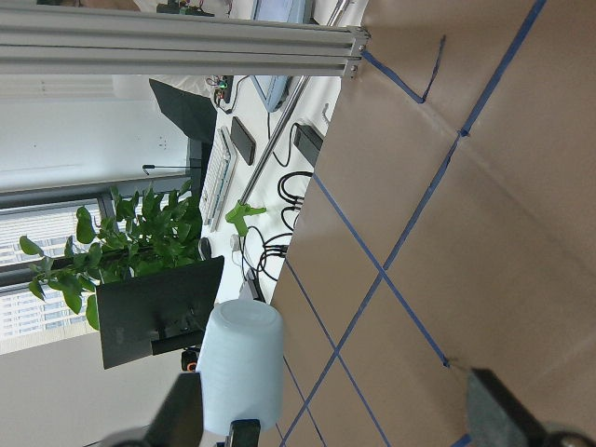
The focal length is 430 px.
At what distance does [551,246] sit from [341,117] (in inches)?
14.74

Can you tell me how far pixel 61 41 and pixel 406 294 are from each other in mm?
518

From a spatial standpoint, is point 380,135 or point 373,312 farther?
point 373,312

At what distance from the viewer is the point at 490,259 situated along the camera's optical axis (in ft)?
1.589

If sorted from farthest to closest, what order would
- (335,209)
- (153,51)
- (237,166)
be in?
(237,166)
(335,209)
(153,51)

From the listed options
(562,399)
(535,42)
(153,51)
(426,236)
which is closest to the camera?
(535,42)

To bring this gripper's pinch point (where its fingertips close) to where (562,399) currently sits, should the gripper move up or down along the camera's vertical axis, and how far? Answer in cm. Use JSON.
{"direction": "down", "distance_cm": 11.9}

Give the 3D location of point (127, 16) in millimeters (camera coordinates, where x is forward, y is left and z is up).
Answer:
(456, 182, 219)

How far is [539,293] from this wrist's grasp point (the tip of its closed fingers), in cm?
36.3

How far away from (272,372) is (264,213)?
86.3cm

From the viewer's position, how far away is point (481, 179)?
0.478 metres

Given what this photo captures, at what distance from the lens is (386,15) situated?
56.7 centimetres

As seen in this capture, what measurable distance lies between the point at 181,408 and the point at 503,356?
464mm

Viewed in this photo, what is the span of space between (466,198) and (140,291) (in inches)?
32.83

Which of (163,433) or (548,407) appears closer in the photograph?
(163,433)

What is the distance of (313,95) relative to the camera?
88.5 cm

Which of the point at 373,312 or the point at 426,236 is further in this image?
the point at 373,312

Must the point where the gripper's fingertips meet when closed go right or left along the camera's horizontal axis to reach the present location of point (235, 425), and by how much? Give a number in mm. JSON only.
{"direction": "left", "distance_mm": 61}

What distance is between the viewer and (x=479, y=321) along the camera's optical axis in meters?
0.513

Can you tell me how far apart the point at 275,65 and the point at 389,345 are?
443 mm

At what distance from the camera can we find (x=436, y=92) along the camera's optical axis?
516mm

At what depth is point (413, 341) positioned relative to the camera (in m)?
0.621

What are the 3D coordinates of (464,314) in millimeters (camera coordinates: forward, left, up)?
(531, -201, -111)

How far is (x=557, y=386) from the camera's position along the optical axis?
0.438 meters

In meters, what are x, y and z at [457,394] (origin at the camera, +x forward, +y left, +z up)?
(0.562, -0.205, -0.222)

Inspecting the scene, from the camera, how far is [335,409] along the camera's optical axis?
2.814ft

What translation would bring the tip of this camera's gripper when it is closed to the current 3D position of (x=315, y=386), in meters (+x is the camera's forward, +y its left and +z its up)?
(0.763, -0.021, -0.289)
